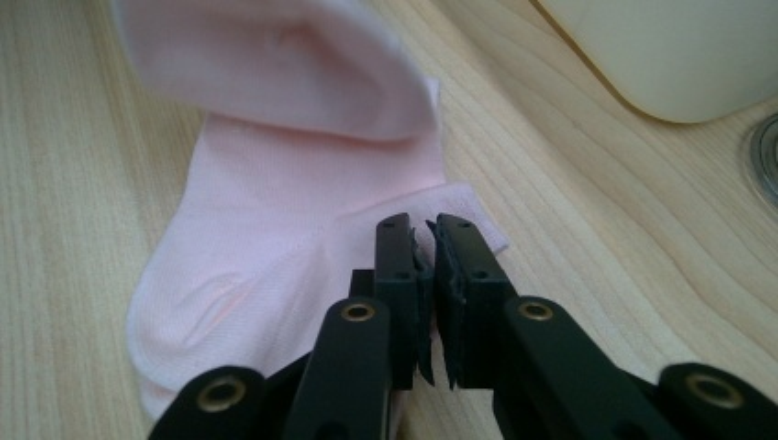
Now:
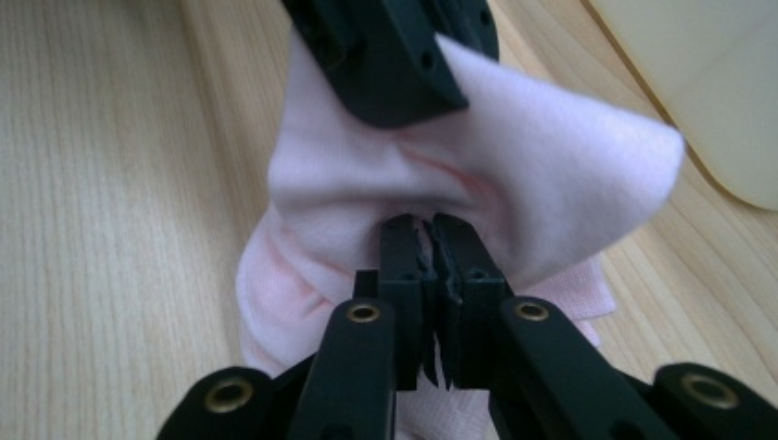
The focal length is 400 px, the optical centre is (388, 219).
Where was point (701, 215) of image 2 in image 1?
[615, 138]
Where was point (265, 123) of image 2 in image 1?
[166, 105]
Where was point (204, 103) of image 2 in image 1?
[109, 95]
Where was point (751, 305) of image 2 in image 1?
[668, 218]
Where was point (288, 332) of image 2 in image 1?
[177, 286]
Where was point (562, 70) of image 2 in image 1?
[467, 20]
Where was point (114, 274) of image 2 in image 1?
[19, 253]
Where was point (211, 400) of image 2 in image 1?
on the gripper
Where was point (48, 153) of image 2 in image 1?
out of view
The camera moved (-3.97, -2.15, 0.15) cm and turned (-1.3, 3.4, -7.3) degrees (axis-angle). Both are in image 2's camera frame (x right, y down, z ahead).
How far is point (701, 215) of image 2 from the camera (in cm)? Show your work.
Match in image 1: (615, 138)
Lens distortion: small
Without the rotation = (615, 138) rotated by (1.3, -3.4, 7.3) degrees = (594, 159)
Disparity in x = 594 - 701 = -107 px
Pixels from centre = 594 - 388 = 206 px
Depth = (focal length * move right - pixels from centre * move ahead) / disparity = (400 * (-3.97) - 206 * 0.15) / (-107) = (-1588 - 30.9) / (-107) = -1618.9 / (-107) = 15.1 cm
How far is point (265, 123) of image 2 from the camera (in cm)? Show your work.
Match in image 1: (166, 105)
Lens distortion: small
Without the rotation = (166, 105) rotated by (1.3, -3.4, 7.3) degrees = (150, 61)
Disparity in x = 150 - 265 = -115 px
Pixels from centre = 150 - 388 = -238 px
Depth = (focal length * move right - pixels from centre * move ahead) / disparity = (400 * (-3.97) - (-238) * 0.15) / (-115) = (-1588 - (-35.7)) / (-115) = -1552.3 / (-115) = 13.5 cm
